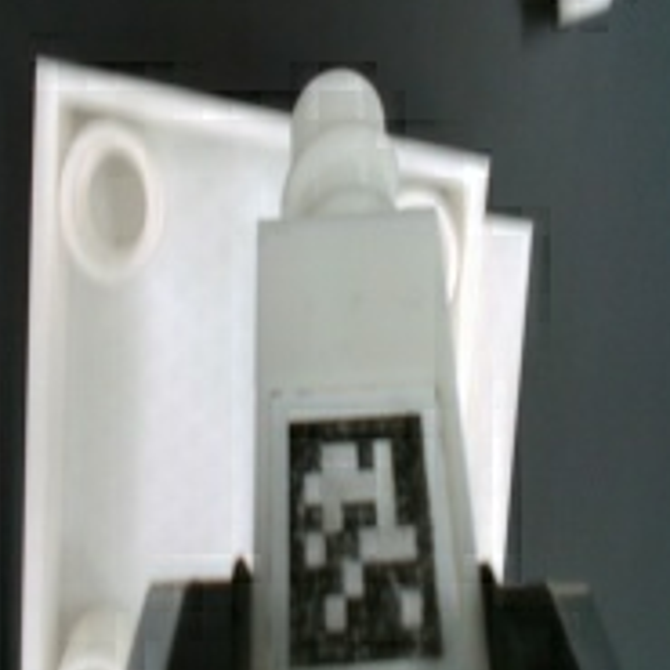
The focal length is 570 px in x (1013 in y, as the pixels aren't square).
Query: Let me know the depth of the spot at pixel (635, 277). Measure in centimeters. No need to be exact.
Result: About 27 cm
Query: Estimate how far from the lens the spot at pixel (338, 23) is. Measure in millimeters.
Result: About 240 mm
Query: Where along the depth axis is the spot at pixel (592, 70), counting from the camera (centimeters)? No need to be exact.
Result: About 26 cm
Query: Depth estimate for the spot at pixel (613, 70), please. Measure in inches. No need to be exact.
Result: About 10 in
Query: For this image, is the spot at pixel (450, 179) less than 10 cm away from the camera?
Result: Nope
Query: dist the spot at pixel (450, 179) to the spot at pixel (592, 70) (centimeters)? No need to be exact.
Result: About 9 cm
